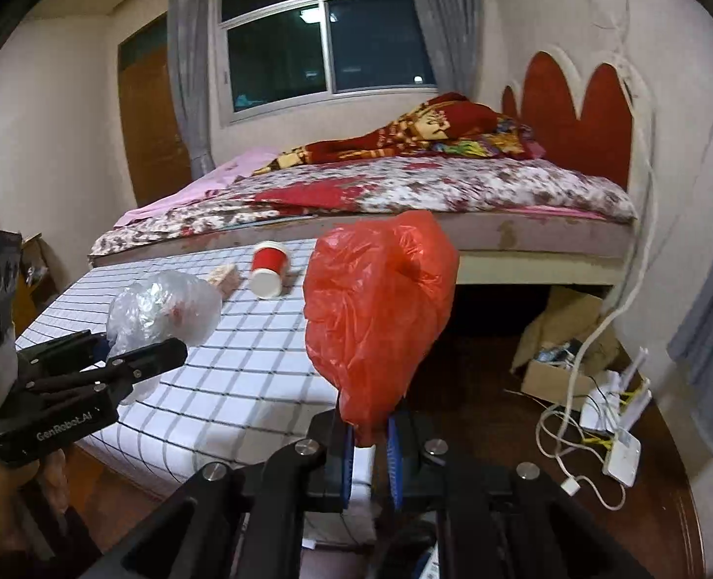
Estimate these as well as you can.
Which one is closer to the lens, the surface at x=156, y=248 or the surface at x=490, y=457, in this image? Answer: surface at x=490, y=457
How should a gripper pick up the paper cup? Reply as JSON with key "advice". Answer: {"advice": "Grip it gently around the sides so it isn't crushed."}
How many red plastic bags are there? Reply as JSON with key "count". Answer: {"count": 1}
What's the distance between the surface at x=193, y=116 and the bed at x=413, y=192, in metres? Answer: 2.057
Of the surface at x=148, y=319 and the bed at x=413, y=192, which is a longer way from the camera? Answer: bed at x=413, y=192
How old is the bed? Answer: Can't tell from the photo.
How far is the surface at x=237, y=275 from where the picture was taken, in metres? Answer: 0.525
